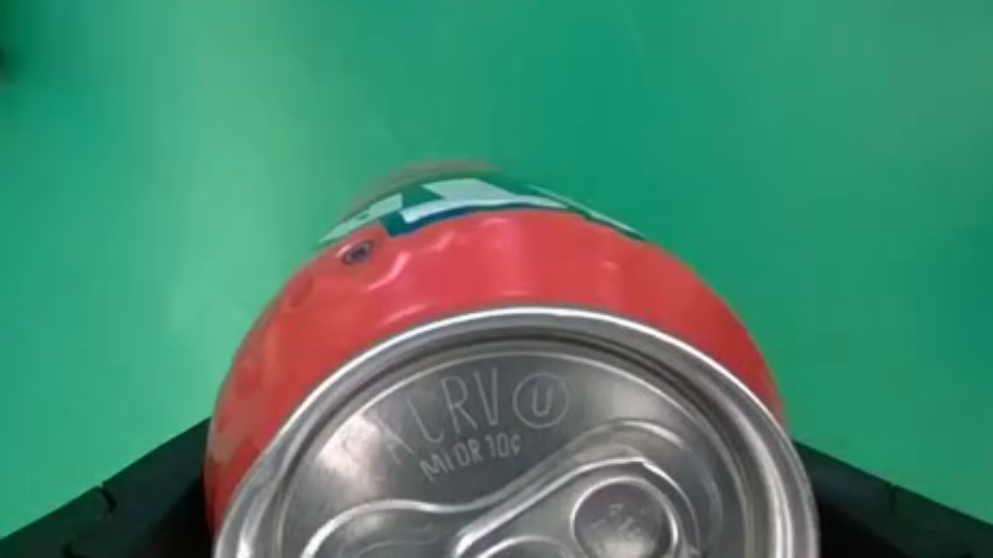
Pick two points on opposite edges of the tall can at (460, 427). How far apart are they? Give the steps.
Real size ≈ 6.6 cm
Edge pixels: (213, 427), (779, 427)
Apparent size = 779 - 213 = 566 px
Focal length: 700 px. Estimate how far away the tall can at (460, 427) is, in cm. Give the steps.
Depth = focal length × real size / apparent size = 700 × 6.6 / 566 = 8.2 cm
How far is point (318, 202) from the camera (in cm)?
29.0
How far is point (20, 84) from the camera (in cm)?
28.3
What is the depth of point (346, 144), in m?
0.291
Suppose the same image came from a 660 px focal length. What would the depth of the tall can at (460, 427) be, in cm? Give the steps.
Depth = focal length × real size / apparent size = 660 × 6.6 / 566 = 7.7 cm
